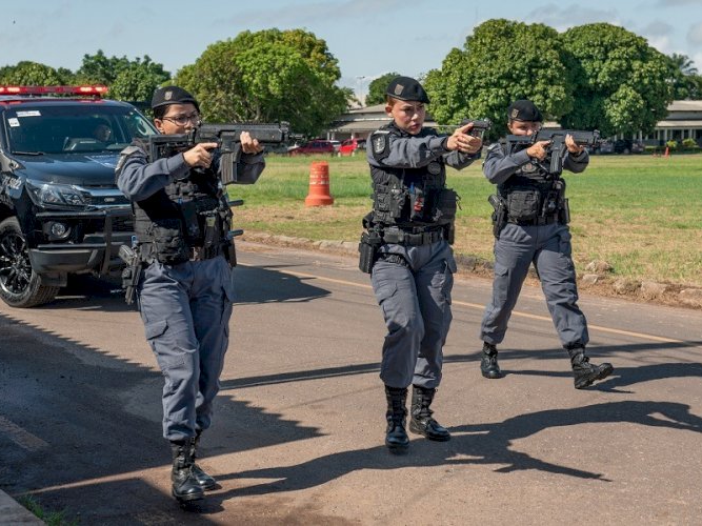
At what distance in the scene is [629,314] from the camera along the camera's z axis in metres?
11.3

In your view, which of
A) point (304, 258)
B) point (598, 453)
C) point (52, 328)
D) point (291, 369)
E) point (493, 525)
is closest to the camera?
point (493, 525)

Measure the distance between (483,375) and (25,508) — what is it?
4028 mm

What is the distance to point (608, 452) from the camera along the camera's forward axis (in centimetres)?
631

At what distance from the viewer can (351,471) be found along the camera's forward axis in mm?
5946

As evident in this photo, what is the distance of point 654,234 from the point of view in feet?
61.9

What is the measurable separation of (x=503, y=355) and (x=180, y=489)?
4.21 metres

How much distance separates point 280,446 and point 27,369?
2.86m

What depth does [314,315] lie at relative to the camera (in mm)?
10918

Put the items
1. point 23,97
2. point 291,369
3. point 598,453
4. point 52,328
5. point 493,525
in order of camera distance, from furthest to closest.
point 23,97 → point 52,328 → point 291,369 → point 598,453 → point 493,525

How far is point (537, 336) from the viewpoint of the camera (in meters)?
9.95

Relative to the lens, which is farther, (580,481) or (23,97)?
(23,97)

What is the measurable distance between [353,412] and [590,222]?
14667mm

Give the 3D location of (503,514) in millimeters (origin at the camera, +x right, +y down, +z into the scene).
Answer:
(689, 1138, 5267)

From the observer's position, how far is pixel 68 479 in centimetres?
585

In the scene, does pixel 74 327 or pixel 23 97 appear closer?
pixel 74 327

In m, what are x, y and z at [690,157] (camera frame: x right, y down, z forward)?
(21.26, -6.62, 73.14)

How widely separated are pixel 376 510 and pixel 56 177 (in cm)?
621

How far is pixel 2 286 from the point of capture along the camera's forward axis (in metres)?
11.3

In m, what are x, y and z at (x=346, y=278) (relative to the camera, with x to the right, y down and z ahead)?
(-0.05, 0.18, 13.72)

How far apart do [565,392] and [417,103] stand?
8.30 ft

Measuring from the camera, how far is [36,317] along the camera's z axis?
1074 centimetres

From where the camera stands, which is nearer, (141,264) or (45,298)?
(141,264)
